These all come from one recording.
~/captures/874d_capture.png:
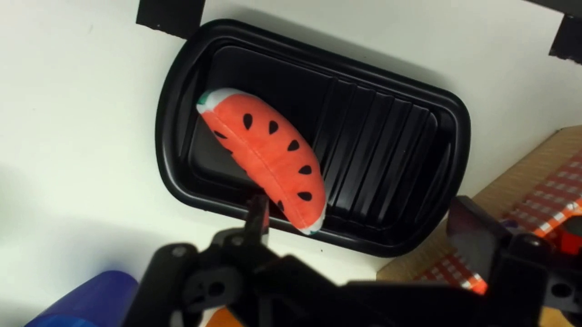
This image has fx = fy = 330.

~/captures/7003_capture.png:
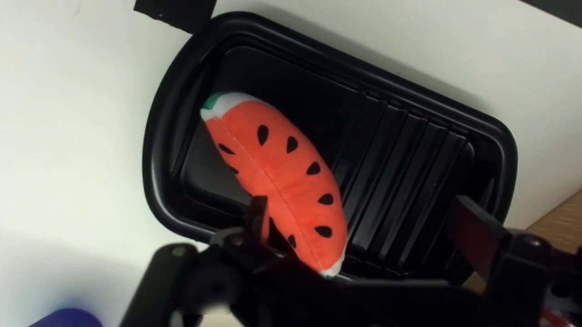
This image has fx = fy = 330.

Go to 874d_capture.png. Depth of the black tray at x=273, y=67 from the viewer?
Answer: 28.1 cm from the camera.
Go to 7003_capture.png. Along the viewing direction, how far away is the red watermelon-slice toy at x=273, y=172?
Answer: Depth: 20.4 cm.
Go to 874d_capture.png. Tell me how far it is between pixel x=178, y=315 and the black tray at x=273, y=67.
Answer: Around 23.1 cm.
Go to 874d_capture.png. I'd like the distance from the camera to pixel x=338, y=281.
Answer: Close to 33.6 cm.
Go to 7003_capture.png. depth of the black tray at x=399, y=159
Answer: It's roughly 25.5 cm from the lens.
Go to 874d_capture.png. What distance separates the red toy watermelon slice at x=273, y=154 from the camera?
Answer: Close to 25.5 cm.
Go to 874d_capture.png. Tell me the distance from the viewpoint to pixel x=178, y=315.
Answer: 8.4 cm or so.
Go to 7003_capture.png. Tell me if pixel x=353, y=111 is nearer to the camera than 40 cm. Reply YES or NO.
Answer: YES
